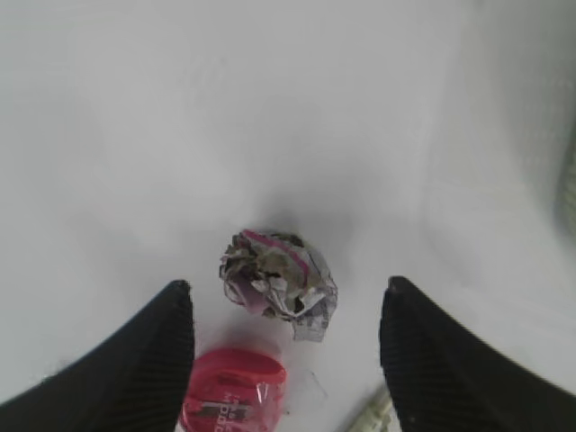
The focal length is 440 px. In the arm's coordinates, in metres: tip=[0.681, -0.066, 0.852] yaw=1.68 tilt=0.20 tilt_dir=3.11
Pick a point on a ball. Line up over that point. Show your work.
Ball: at (280, 283)
Going straight down, the gripper lands at: (281, 253)
Gap right in the picture ≈ 0.000 m
Gap up in the picture ≈ -0.012 m
Picture right, in the arm's axes = (cos(yaw), sin(yaw)) = (cos(1.68), sin(1.68)) = (-0.109, 0.994)
Picture up, in the arm's axes = (-sin(yaw), cos(yaw)) = (-0.994, -0.109)
Move = gap right × picture right + gap up × picture up = 0.000 × (-0.109, 0.994) + (-0.012) × (-0.994, -0.109) = (0.012, 0.001) m
New position = tip + move = (0.681, -0.066) + (0.012, 0.001) = (0.693, -0.065) m
Length of the move = √(0.012² + 0.001²) = 0.012 m
Lined up to begin with (within 0.02 m)? 0.012 < 0.02, so yes
